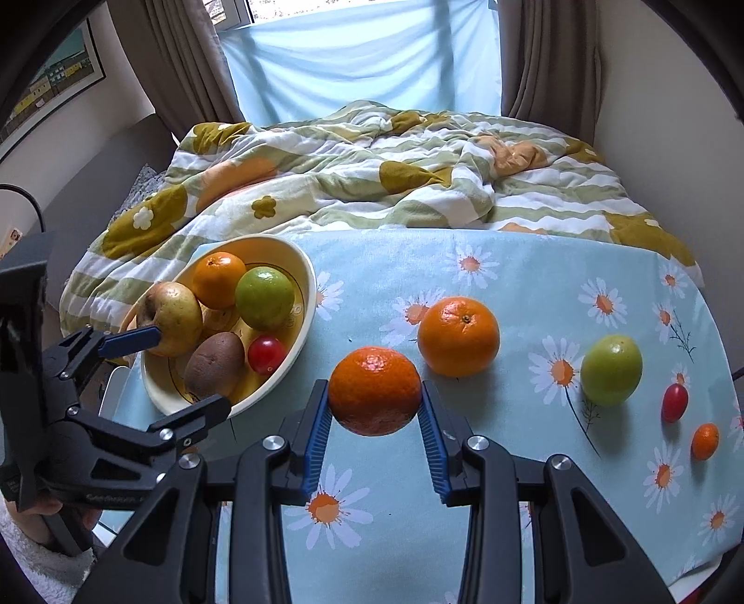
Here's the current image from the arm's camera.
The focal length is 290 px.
If I drew a straight line from the green apple located at [612, 370] to the light-blue daisy tablecloth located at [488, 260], how long would it be? In cm, please. Roughly is fine. Write numbers in words.
sixteen centimetres

I'm about to grab the mandarin. How wide is it? In cm, please. Roughly is fine. Write numbers in words.
four centimetres

What distance is the green apple from the camera at? In cm, please. Roughly is fine. Write numbers in words.
fourteen centimetres

Find the distance between the striped flowered quilt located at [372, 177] and the cream bowl located at [305, 279]. In cm, please. Roughly is fine. Write numbers in words.
forty-nine centimetres

